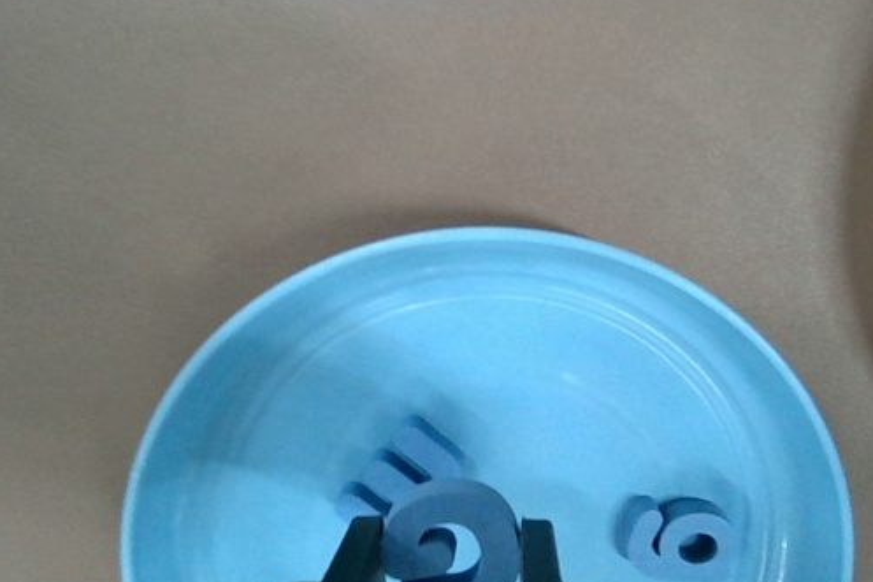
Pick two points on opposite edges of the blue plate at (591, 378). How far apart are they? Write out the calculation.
Actual span ≈ 17.5 cm
Edge pixels: (159, 408), (842, 475)
Apparent span = √((842 - 159)² + (475 - 408)²) = 686 px
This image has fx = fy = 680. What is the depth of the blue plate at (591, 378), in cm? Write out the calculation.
Depth = focal length · actual span / apparent span = 680 · 17.5 / 686 = 17.3 cm
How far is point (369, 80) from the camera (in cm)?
17.7
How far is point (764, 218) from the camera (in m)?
0.186
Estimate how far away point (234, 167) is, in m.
0.182
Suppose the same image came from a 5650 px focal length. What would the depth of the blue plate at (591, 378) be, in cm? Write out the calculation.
Depth = focal length · actual span / apparent span = 5650 · 17.5 / 686 = 144.1 cm
